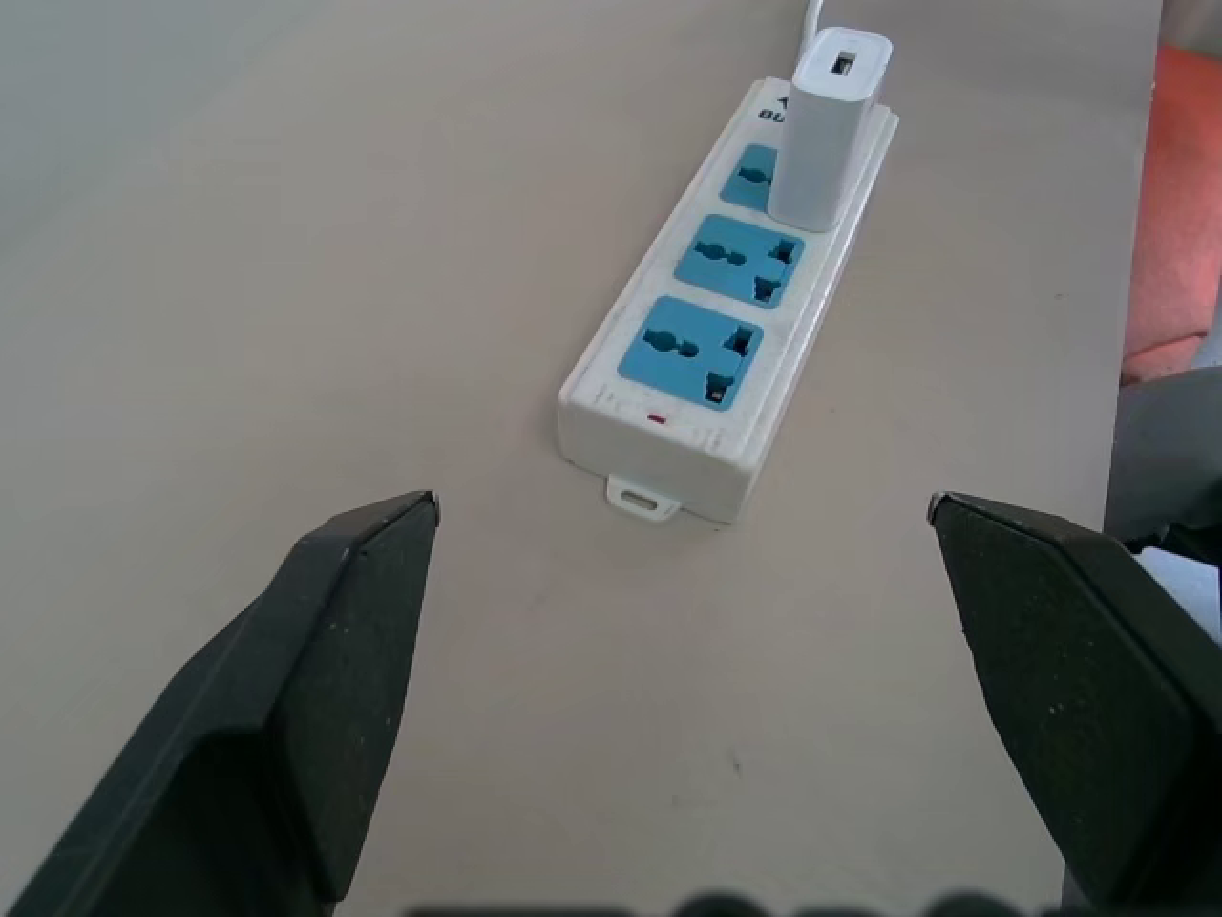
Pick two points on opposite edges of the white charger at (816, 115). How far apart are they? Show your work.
True span ≈ 2.1 cm
Edge pixels: (786, 109), (861, 125)
Span in the image = √((861 - 786)² + (125 - 109)²) = 77 px
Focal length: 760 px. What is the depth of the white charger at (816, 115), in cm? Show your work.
Distance = focal length · true span / span in the image = 760 · 2.1 / 77 = 20.7 cm
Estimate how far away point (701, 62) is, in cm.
33.2
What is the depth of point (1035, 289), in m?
0.26
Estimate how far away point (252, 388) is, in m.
0.24
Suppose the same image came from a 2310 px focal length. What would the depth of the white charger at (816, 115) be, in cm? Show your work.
Distance = focal length · true span / span in the image = 2310 · 2.1 / 77 = 63.0 cm
